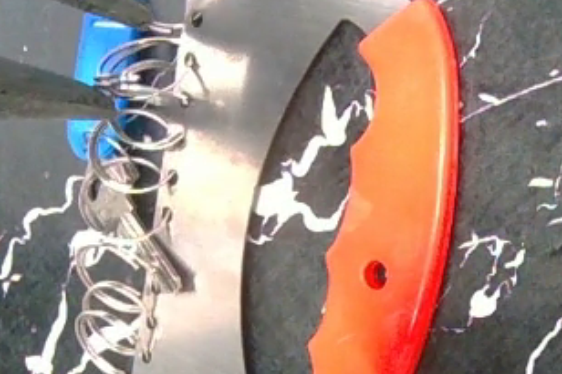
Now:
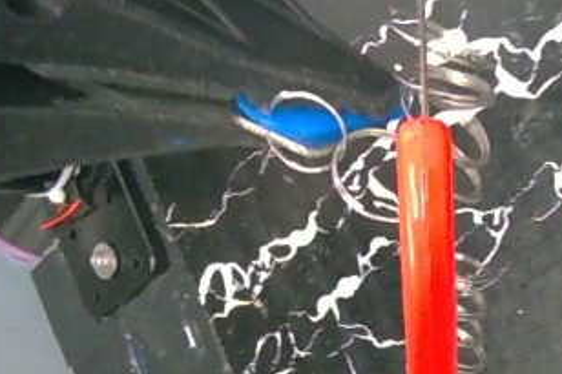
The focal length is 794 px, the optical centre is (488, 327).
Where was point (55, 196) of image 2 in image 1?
out of view
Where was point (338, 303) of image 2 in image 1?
out of view
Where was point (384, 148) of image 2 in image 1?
out of view
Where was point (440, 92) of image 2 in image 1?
[94, 302]
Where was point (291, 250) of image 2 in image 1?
out of view
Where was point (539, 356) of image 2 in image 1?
out of view
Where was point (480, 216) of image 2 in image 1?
out of view
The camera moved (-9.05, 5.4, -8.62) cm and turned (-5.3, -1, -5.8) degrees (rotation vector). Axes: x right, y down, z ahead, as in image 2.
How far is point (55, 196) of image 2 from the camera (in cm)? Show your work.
In image 1: out of view, so can't triangulate
Depth by eye ≈ 42.7 cm
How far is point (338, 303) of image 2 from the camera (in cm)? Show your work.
In image 1: out of view, so can't triangulate
Depth by eye ≈ 35.9 cm
